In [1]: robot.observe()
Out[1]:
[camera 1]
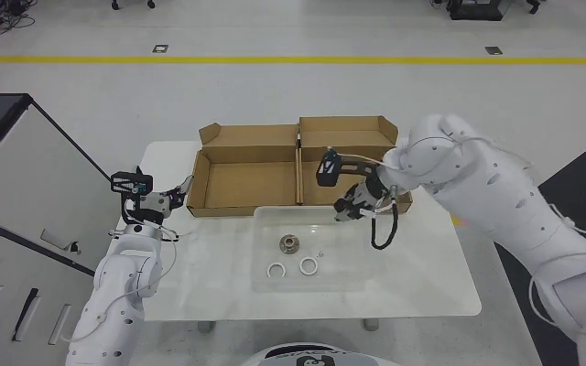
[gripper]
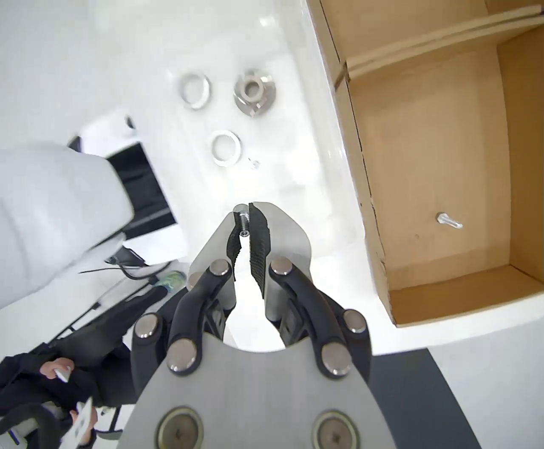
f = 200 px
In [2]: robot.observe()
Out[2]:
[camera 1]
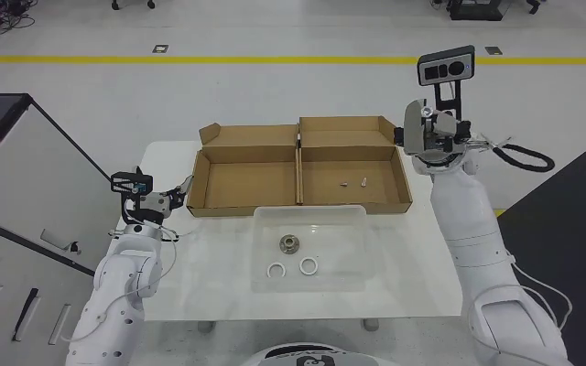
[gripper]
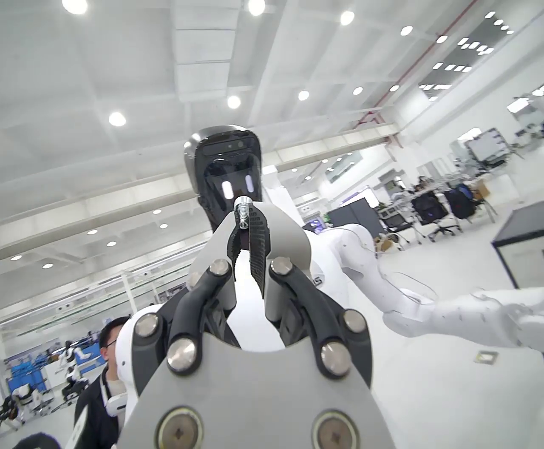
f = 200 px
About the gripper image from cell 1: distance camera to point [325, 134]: 26.6 cm.
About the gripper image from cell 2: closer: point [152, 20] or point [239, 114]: Point [152, 20].
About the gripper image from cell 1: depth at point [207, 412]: 4.8 cm.
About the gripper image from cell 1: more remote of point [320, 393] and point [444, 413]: Point [444, 413].
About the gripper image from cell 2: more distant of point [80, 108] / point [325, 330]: Point [80, 108].
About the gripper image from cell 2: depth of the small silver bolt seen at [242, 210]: 12.7 cm.
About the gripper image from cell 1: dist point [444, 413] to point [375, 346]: 68.5 cm.
